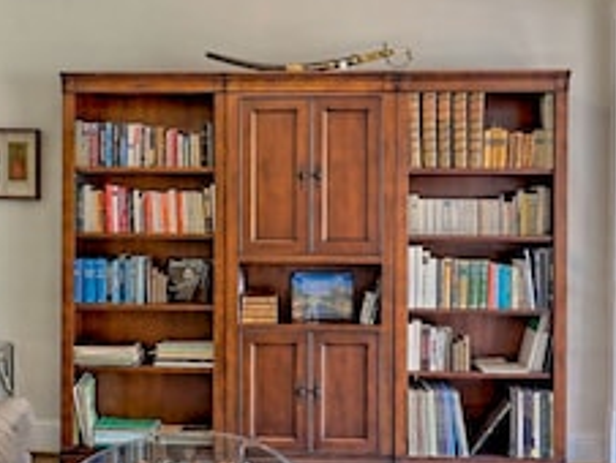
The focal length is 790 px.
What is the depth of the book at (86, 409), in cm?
383.0
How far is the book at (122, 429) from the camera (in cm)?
379.1
